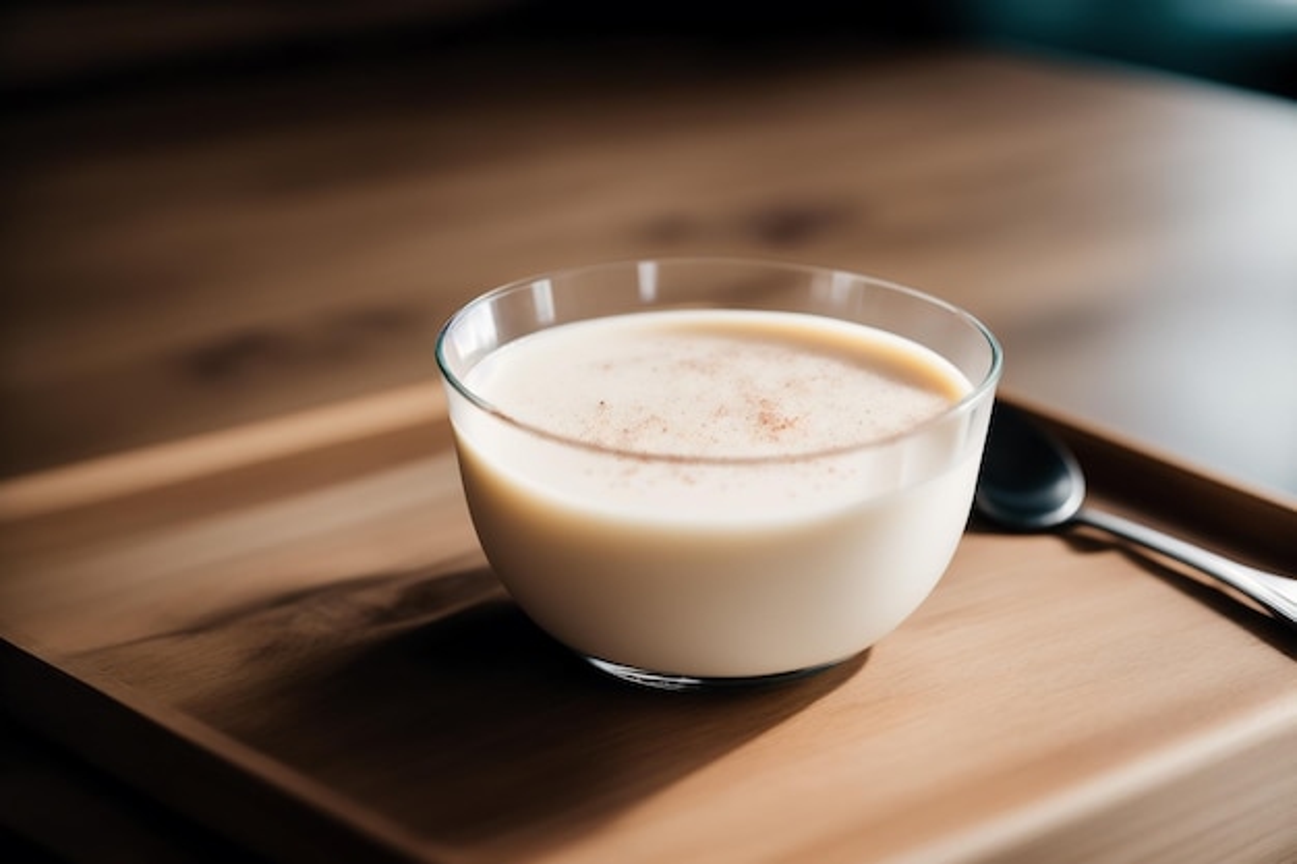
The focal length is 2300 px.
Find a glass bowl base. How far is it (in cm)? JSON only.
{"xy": [697, 680], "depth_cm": 46.2}
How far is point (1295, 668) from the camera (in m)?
0.474
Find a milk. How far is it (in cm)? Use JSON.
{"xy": [717, 483], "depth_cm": 43.5}
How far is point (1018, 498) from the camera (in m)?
0.535
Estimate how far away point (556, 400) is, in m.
0.481
